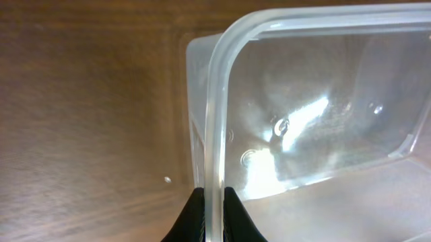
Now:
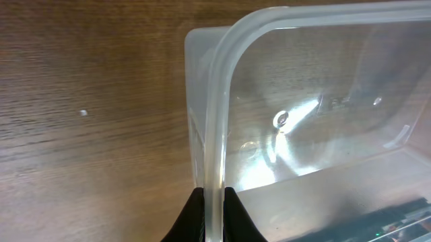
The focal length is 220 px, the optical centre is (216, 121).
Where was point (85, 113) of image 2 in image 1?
[168, 180]
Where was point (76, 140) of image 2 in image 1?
[158, 203]
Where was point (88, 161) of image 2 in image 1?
[164, 220]
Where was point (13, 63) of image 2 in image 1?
[126, 148]
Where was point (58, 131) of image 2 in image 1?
[146, 196]
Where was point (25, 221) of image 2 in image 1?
out of view
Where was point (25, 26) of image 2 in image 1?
[139, 121]
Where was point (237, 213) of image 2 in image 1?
on the gripper
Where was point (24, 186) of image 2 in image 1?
out of view
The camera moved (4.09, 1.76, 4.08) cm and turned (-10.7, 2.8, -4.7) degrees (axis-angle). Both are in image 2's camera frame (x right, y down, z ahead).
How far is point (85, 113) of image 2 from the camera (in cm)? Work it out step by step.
In image 1: (168, 180)
Lens distortion: small
Without the rotation = (168, 180) rotated by (10.7, -2.8, 4.7) degrees = (155, 134)
Parallax in x = 155 - 85 = 70 px
Pixels from centre = 155 - 216 = -61 px
Depth = (focal length * move right - pixels from centre * move ahead) / parallax = (220 * 4.09 - (-61) * 4.08) / 70 = (899.8 - (-248.88)) / 70 = 1148.68 / 70 = 16.4 cm
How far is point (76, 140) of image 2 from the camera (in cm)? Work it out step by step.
In image 1: (158, 203)
Lens distortion: small
Without the rotation = (158, 203) rotated by (10.7, -2.8, 4.7) degrees = (145, 154)
Parallax in x = 145 - 76 = 69 px
Pixels from centre = 145 - 216 = -71 px
Depth = (focal length * move right - pixels from centre * move ahead) / parallax = (220 * 4.09 - (-71) * 4.08) / 69 = (899.8 - (-289.68)) / 69 = 1189.48 / 69 = 17.2 cm
